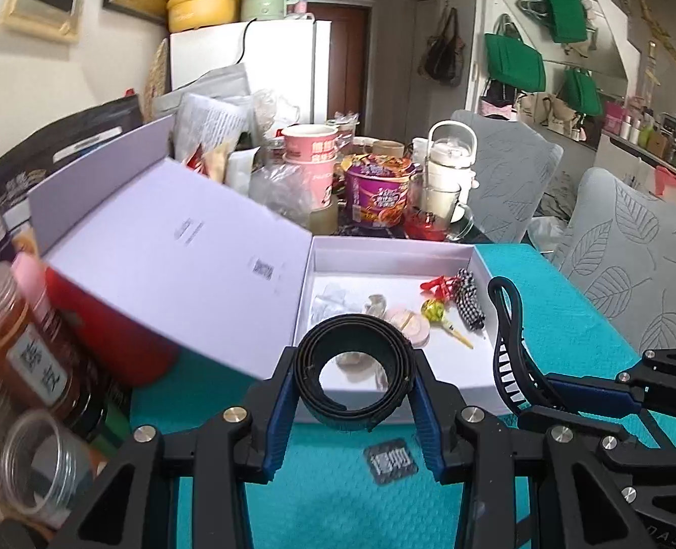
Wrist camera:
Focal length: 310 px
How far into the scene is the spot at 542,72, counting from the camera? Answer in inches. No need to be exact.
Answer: Around 52 in.
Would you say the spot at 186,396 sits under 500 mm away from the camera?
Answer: Yes.
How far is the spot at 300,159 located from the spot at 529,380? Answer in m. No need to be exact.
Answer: I'd say 0.42 m.
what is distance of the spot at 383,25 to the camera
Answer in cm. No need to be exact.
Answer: The depth is 271 cm.
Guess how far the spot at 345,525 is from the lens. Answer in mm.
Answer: 180 mm from the camera.
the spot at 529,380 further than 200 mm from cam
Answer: No.
